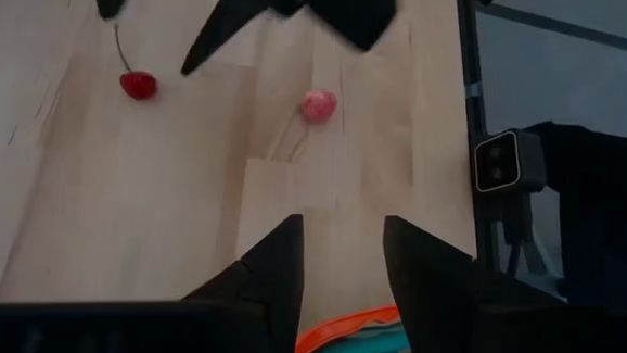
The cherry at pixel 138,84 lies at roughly 25.3cm from the camera.
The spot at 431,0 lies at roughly 36.7cm from the camera.
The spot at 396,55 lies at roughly 33.2cm from the camera.
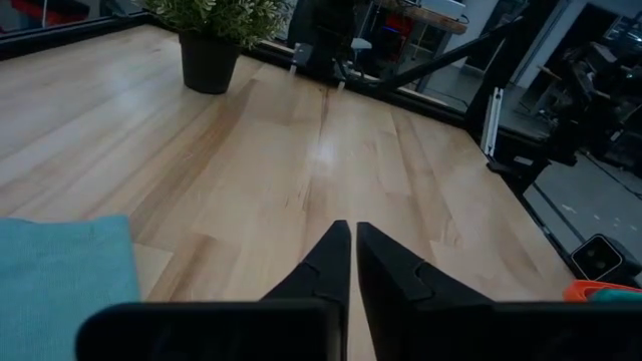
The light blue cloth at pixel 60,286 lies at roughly 18.7cm from the camera.
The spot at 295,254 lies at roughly 28.0cm from the camera.
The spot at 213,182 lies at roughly 32.3cm from the camera.
